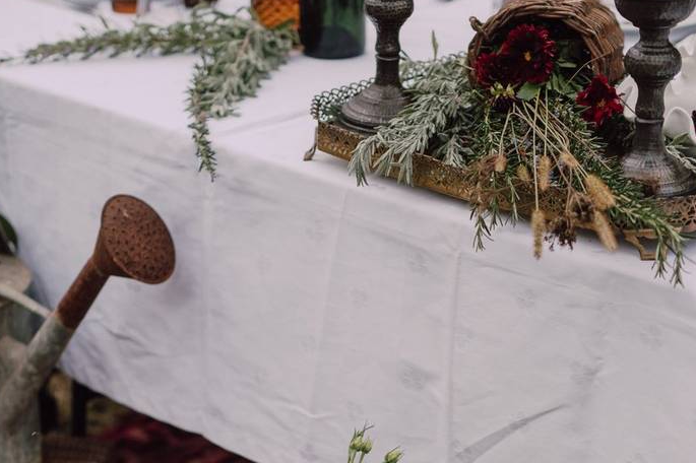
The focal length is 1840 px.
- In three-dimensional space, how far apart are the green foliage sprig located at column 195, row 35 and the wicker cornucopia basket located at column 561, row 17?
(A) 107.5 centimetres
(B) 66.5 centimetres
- (B)
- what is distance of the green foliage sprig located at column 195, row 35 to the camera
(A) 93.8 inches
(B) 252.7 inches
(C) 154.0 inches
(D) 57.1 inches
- (A)
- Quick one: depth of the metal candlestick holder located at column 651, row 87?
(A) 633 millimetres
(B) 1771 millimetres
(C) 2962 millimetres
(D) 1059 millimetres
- (B)
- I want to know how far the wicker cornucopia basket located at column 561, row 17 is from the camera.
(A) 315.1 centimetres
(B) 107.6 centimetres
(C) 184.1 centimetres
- (C)
